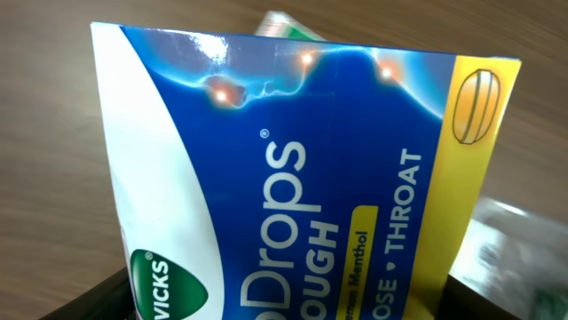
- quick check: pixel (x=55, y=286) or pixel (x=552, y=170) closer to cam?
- pixel (x=55, y=286)
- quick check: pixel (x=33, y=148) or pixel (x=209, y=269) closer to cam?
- pixel (x=209, y=269)
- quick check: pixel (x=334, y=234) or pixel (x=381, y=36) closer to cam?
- pixel (x=334, y=234)
